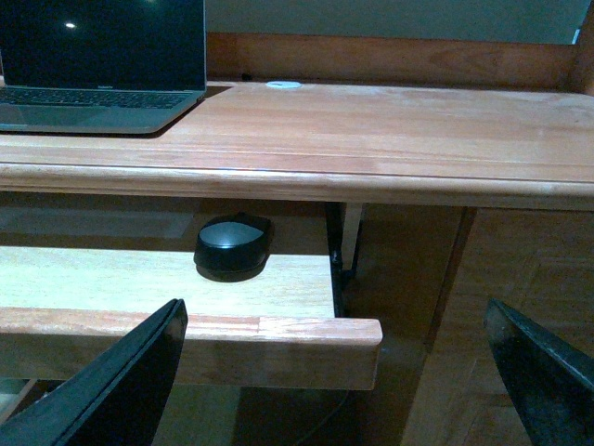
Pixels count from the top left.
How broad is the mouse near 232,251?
6.2cm, roughly.
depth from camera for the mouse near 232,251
I'd say 29.5cm.
